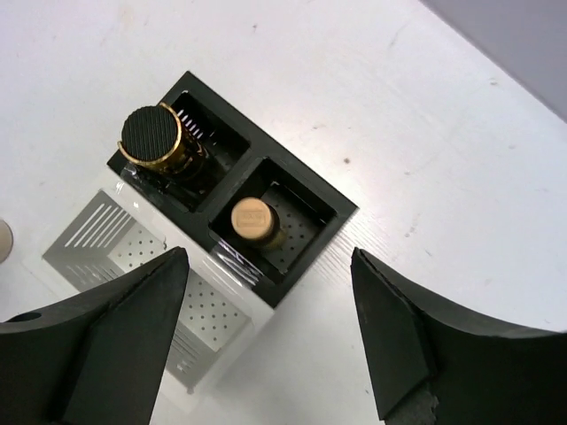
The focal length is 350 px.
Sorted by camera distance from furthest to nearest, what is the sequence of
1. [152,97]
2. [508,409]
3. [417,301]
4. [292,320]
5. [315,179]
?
[152,97], [292,320], [315,179], [417,301], [508,409]

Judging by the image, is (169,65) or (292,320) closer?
(292,320)

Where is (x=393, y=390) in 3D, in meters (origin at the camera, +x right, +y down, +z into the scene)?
(0.030, 0.047, 0.095)

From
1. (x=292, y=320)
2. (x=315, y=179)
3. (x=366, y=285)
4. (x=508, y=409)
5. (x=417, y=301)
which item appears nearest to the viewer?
(x=508, y=409)

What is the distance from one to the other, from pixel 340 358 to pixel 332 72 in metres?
0.344

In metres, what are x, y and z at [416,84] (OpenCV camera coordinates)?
(0.165, -0.165, 0.427)

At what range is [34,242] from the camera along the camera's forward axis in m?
0.419

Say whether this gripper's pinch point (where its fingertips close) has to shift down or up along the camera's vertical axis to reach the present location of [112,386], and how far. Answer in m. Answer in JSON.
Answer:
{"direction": "down", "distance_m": 0.025}

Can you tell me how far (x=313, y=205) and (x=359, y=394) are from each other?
225mm

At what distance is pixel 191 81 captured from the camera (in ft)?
0.973

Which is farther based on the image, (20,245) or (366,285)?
(20,245)

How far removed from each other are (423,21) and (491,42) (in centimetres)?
8.5

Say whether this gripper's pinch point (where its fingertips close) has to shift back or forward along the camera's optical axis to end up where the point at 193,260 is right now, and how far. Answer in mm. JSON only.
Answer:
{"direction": "forward", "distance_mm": 132}

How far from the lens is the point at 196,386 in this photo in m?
0.271

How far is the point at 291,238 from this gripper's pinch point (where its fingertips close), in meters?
0.238

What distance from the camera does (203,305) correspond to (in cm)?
38.0

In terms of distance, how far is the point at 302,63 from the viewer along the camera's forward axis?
433mm

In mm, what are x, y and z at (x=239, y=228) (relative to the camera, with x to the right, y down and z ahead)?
(-30, 7, 236)

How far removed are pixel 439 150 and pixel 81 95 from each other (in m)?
0.453

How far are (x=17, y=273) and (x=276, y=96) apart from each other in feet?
1.256

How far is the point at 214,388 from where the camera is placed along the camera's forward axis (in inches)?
15.57

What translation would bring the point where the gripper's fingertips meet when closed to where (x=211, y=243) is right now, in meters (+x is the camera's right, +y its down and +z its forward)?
(-0.053, 0.005, 0.133)

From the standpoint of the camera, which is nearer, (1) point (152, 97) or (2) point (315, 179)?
(2) point (315, 179)

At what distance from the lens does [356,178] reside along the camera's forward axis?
1.367ft

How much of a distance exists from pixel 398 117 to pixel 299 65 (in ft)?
0.455

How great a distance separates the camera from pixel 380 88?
427 millimetres

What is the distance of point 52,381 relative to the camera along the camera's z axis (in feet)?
0.208
